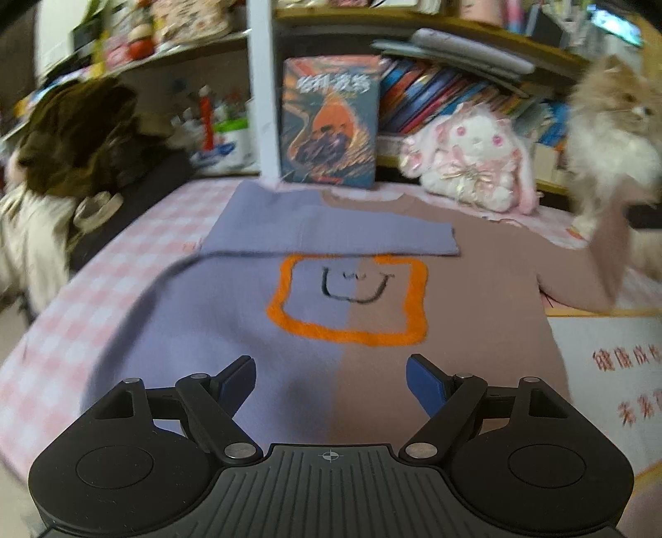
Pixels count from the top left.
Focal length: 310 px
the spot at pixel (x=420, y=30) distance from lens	35.0 cm.
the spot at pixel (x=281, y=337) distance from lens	23.7 cm.
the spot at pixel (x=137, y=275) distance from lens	31.7 cm.
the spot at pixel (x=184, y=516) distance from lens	3.8 cm.
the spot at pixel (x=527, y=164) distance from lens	40.3 cm.
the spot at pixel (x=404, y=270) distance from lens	30.2 cm.
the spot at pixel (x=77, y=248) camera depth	36.0 cm.
